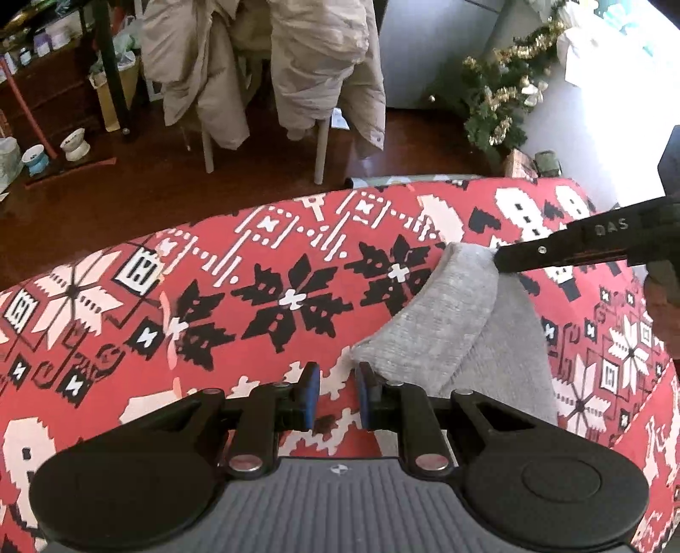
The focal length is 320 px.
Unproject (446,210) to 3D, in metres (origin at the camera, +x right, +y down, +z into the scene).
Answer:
(0.098, -0.079, 0.273)

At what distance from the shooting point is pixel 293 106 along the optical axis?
64.2 centimetres

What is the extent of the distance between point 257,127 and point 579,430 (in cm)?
123.8

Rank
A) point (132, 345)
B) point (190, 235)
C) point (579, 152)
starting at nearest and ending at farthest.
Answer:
point (132, 345) < point (190, 235) < point (579, 152)

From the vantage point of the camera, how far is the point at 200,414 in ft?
0.26

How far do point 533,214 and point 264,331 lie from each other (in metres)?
0.31

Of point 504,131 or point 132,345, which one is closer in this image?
point 132,345

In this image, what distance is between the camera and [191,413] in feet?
0.27

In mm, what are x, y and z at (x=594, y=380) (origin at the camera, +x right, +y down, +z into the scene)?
(237, 79, 216)

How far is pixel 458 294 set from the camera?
0.616ft

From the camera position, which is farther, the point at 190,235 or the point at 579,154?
the point at 579,154

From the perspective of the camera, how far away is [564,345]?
8.97 inches

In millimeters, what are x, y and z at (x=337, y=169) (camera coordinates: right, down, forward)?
(-9, -421, 985)

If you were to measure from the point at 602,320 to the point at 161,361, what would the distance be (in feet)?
1.31

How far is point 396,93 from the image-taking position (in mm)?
1128

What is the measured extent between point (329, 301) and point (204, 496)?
6.83 inches

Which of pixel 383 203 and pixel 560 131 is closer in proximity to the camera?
pixel 383 203

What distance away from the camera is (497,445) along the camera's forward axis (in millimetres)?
60

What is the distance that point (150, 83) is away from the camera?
0.99m

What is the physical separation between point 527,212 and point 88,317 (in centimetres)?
42.2

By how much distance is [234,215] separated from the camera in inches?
9.19

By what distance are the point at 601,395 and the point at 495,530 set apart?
0.943 ft

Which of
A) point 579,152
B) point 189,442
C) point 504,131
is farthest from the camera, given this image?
point 504,131
